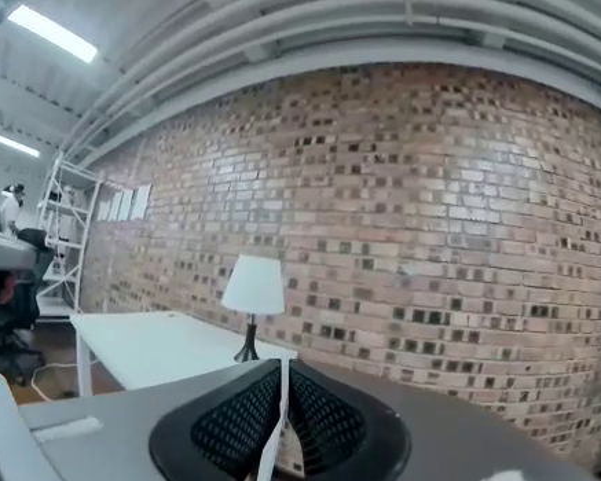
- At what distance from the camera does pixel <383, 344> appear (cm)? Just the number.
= 72.7
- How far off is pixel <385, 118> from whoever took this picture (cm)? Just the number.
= 93.3
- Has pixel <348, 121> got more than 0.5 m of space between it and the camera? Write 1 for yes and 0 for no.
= 1
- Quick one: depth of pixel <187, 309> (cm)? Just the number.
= 105.2
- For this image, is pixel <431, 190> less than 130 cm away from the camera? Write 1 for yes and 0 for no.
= 1
